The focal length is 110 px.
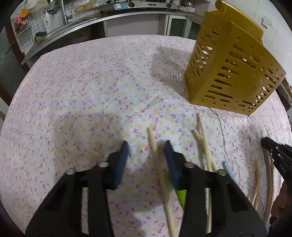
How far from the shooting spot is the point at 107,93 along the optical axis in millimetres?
156

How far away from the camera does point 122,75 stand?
0.175m

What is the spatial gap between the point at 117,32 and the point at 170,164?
94.0 cm

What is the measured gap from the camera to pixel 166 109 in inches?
5.84

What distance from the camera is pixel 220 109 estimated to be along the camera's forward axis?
160 mm

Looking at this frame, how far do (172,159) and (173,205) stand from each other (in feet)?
0.206

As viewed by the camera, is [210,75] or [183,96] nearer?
[210,75]

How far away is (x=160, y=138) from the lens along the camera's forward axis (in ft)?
0.426

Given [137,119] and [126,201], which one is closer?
[126,201]

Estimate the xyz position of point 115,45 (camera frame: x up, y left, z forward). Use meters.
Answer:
(0.178, 0.077, 0.234)

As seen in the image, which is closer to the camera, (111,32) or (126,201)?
(126,201)

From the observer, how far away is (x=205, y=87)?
129mm

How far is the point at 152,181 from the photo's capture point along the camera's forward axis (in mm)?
106

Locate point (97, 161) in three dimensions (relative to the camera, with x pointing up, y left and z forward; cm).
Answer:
(-5.0, 5.5, 11.1)

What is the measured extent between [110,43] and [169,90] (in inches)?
8.47

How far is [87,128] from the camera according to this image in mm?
128

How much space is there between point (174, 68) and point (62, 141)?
0.723ft

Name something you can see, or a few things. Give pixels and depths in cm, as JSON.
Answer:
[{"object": "green-handled utensil", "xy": [181, 196], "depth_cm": 9.5}, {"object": "yellow slotted utensil holder", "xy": [231, 73], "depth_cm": 9.9}, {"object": "wooden chopstick", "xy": [155, 145], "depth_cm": 12.5}]
